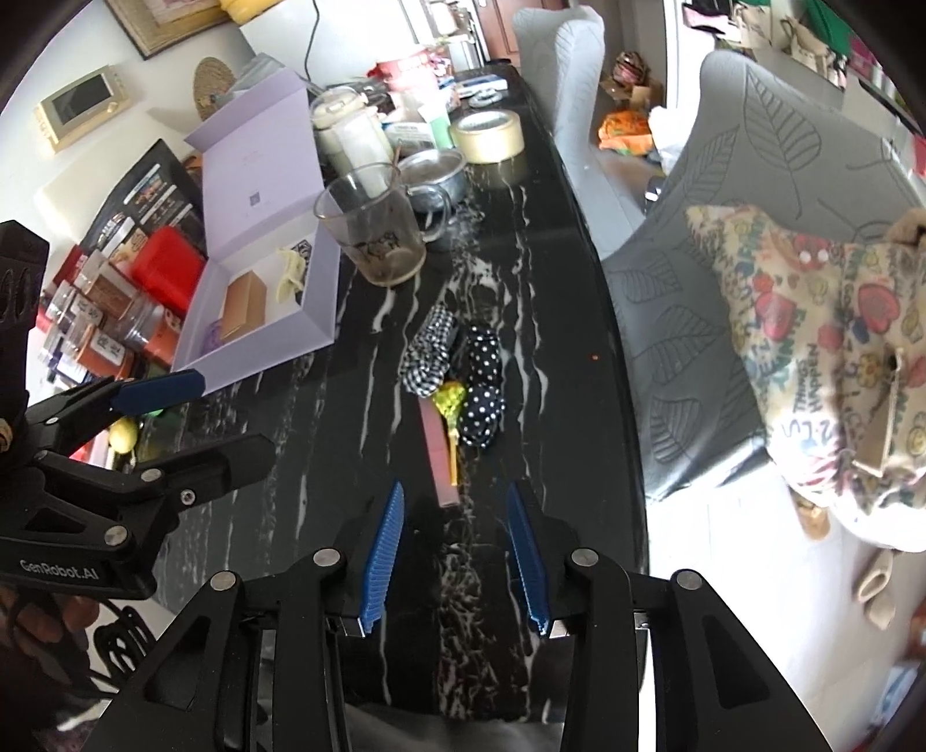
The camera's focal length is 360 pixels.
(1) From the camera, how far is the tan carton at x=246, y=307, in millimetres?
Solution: approx. 361 millimetres
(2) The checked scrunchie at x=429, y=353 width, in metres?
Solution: approx. 0.033 metres
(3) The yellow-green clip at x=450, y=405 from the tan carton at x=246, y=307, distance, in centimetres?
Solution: approx. 28.5 centimetres
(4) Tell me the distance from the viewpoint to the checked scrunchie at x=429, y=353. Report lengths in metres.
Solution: approx. 0.268 metres
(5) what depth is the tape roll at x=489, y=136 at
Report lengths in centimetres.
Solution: approx. 38.8 centimetres
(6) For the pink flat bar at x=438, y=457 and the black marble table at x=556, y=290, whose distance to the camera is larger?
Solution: the black marble table
